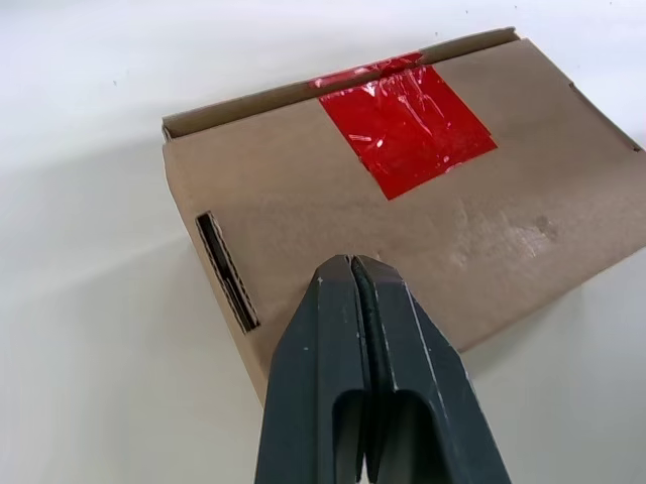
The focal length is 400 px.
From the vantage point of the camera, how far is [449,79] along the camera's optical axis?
0.140 m

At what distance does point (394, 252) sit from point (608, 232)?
0.220ft

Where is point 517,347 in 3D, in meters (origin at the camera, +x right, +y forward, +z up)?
(0.068, 0.138, -0.037)

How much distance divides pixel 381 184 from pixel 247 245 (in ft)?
0.141

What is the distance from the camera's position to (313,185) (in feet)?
0.368

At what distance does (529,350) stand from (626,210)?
0.055 m

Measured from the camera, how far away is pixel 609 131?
0.139 metres

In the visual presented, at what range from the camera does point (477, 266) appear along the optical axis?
108 mm

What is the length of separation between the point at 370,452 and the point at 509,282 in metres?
0.066

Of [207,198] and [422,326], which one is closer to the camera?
[422,326]

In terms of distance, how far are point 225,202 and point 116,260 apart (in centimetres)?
6.6

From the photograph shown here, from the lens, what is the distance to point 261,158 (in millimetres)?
114

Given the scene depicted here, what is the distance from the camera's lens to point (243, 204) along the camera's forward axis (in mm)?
106

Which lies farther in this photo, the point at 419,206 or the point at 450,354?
the point at 419,206

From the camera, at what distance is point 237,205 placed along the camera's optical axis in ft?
0.347

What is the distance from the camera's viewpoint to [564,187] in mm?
124

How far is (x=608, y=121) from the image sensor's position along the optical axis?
14.2 cm

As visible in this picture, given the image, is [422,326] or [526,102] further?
[526,102]

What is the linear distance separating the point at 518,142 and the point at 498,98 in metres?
0.021

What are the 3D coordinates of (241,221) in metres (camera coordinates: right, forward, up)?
(-0.021, 0.104, 0.006)

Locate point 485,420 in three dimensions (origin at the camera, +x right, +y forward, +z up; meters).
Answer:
(0.023, 0.056, -0.025)
